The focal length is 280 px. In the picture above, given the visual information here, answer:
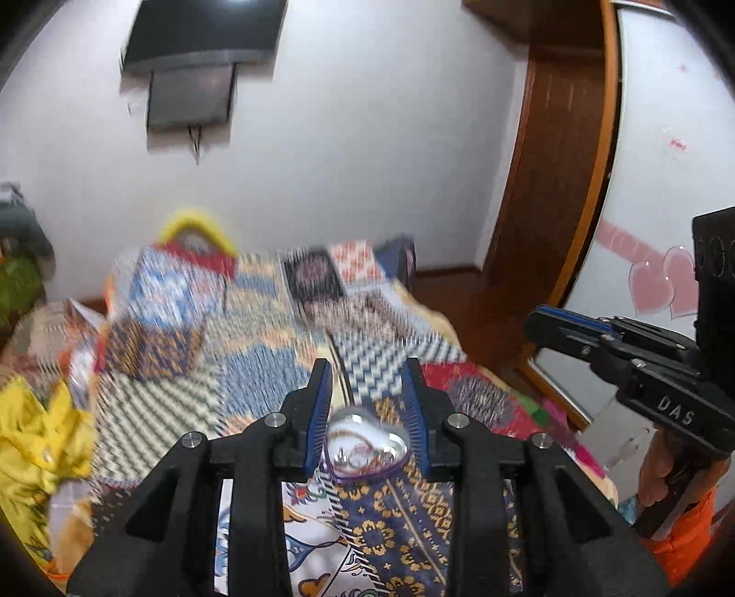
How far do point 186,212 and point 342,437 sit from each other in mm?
1298

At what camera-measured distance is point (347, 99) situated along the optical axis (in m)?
1.172

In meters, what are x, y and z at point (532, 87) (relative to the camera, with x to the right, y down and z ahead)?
(1.204, -1.535, 1.385)

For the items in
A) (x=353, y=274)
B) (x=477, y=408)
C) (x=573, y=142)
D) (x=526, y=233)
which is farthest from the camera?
(x=526, y=233)

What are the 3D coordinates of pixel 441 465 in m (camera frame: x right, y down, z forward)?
(0.020, 0.048, 0.068)

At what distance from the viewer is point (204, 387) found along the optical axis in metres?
0.321

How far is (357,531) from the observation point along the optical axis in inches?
8.24

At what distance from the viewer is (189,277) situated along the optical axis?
528 millimetres

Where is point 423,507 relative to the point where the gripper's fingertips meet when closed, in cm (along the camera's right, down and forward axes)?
(6.0, 19.3, 10.7)

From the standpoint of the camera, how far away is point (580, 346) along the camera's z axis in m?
0.112

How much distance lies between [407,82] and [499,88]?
0.810m

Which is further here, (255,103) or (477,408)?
(255,103)

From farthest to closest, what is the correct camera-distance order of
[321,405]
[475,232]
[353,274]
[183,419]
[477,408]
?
[475,232]
[353,274]
[477,408]
[183,419]
[321,405]

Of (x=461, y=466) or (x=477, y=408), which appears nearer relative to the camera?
(x=461, y=466)

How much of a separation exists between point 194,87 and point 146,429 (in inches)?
48.90

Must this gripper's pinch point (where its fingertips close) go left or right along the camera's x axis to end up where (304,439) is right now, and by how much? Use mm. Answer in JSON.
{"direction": "left", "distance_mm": 19}

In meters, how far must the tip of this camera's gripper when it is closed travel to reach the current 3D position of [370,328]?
0.476

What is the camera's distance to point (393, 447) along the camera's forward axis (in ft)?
0.952

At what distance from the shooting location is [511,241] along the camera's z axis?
6.271ft

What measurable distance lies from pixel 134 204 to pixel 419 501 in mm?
1507

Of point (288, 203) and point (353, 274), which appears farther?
point (288, 203)

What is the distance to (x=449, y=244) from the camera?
2.030 m

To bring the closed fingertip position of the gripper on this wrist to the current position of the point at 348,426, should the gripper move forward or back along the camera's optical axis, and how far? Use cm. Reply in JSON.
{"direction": "forward", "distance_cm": 18.2}

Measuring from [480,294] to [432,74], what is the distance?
158.6 centimetres

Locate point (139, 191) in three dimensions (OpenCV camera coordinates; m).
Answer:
(-1.072, -0.487, 0.928)

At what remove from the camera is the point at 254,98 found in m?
0.982

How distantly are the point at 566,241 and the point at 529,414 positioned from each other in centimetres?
161.0
